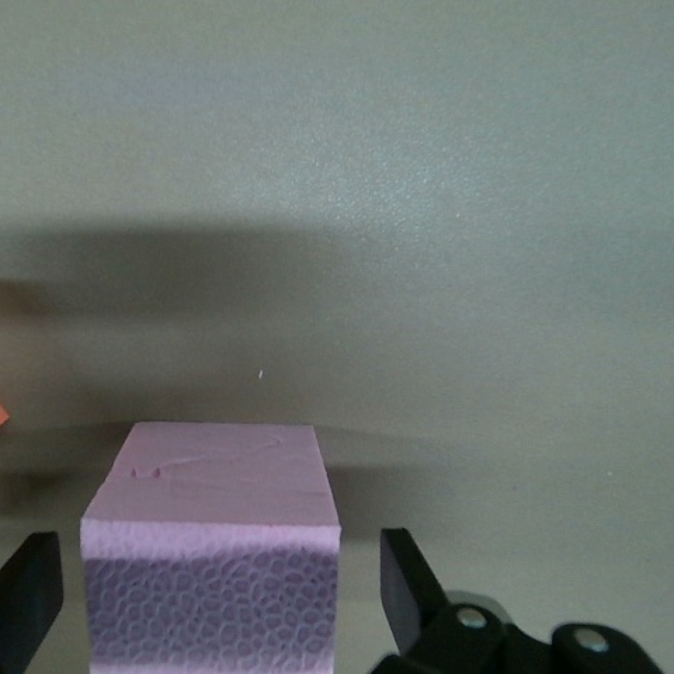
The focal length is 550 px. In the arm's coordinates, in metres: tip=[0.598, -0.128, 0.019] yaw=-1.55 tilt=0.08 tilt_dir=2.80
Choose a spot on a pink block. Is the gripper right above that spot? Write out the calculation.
Pink block: at (212, 530)
Spot straight below the gripper: (221, 537)
Error right in the image: about 0.001 m
Error up in the image: about 0.022 m
Image right, in the arm's axes = (cos(yaw), sin(yaw)) = (cos(-1.55), sin(-1.55)) = (0.021, -1.000)
Image up, in the arm's axes = (-sin(yaw), cos(yaw)) = (1.000, 0.021)
Move = error right * image right + error up * image up = 0.001 * (0.021, -1.000) + 0.022 * (1.000, 0.021) = (0.022, -0.001) m
Target = tip + move = (0.598, -0.128) + (0.022, -0.001) = (0.620, -0.129) m
Length of the move = sqrt(0.022^2 + (-0.001)^2) = 0.022 m
Lined up (within 0.02 m)? 0.022 >= 0.02, so no
